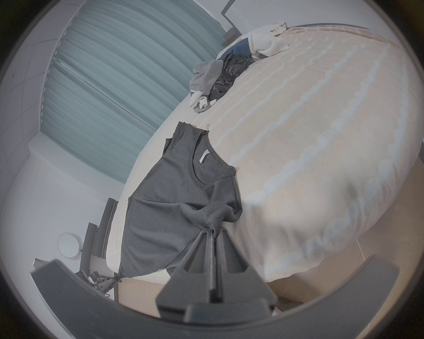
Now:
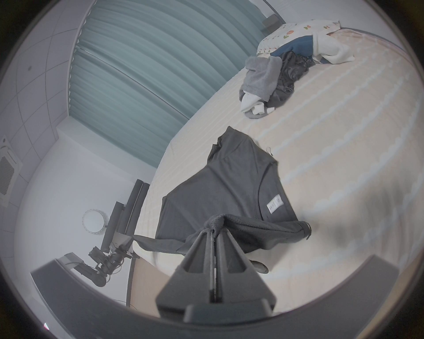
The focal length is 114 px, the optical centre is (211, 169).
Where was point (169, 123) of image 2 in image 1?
[138, 136]
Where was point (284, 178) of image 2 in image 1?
[216, 143]
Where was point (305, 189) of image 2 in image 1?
[232, 143]
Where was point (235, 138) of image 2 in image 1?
[184, 129]
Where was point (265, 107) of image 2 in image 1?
[208, 100]
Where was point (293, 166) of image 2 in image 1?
[223, 132]
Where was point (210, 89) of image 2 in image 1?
[174, 101]
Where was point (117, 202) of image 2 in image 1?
[90, 223]
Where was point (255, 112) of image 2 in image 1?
[200, 106]
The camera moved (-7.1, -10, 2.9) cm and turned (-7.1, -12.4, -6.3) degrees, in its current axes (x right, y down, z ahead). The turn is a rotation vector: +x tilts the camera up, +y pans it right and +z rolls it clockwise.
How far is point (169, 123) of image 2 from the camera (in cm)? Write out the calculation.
Match in image 1: (138, 136)
Lens distortion: too large to triangulate
Estimated depth ≈ 176.3 cm
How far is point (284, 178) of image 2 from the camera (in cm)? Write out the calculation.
Match in image 1: (216, 143)
Lens distortion: too large to triangulate
Estimated depth ≈ 20.2 cm
